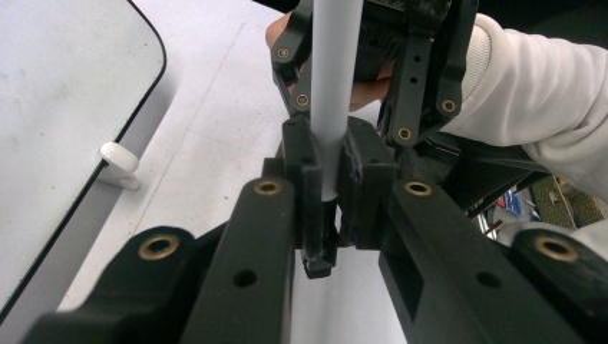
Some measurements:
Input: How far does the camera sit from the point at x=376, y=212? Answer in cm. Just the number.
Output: 8.7
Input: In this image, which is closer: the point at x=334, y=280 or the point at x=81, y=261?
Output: point at x=81, y=261
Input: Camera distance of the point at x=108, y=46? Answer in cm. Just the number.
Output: 20.4
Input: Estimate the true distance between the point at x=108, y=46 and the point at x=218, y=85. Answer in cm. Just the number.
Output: 10.6
